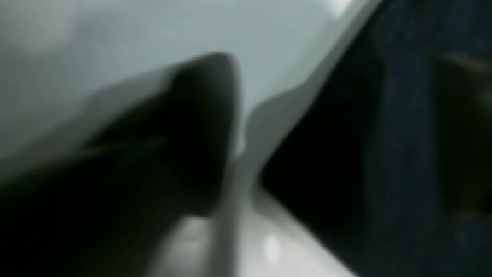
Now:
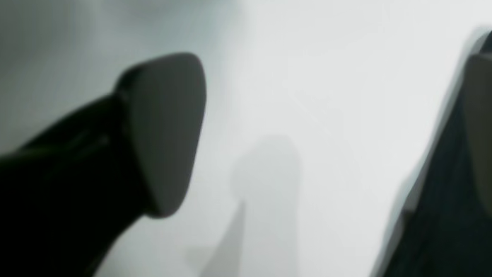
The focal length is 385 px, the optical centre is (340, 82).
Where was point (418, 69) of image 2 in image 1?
out of view
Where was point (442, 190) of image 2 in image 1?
[437, 13]
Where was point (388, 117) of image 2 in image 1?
out of view
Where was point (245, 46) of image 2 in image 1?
out of view
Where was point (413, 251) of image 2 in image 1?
[383, 67]
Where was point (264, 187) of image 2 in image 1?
out of view
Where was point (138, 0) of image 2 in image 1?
out of view
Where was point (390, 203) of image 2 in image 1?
out of view
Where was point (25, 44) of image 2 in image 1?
out of view
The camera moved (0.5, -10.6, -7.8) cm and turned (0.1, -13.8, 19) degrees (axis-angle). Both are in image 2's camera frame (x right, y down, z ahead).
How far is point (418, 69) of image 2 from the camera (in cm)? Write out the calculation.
In image 1: out of view, so can't triangulate
Estimated depth ≈ 24.6 cm
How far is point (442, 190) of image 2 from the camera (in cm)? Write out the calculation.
In image 1: (437, 13)
Lens distortion: small
With the camera's turn undone = (437, 13) rotated by (-0.1, 13.8, -19) degrees = (511, -39)
Parallax in y = -39 - 190 = -229 px
Pixels from centre = -39 - 82 = -121 px
Depth = (focal length * move down - pixels from centre * move ahead) / parallax = (385 * (-10.6) - (-121) * (-7.8)) / (-229) = (-4081 - 943.8) / (-229) = -5024.8 / (-229) = 21.9 cm
